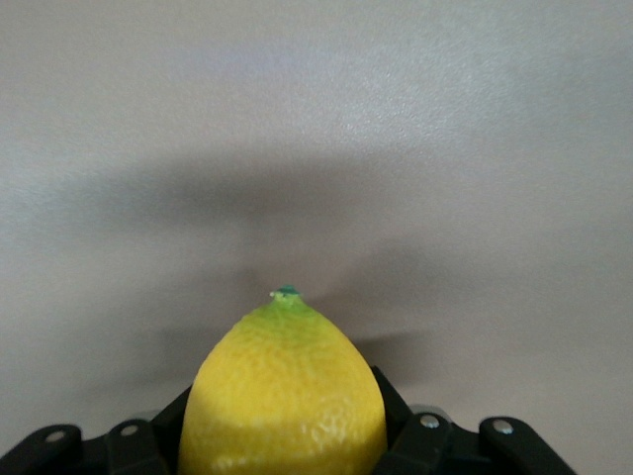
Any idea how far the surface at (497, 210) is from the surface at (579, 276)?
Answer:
About 0.051 m
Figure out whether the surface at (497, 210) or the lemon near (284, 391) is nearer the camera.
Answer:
The lemon near (284, 391)
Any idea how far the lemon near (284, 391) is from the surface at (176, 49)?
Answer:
About 0.135 m
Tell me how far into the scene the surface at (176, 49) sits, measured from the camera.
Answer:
About 0.151 m
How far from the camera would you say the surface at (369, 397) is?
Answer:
About 0.120 m
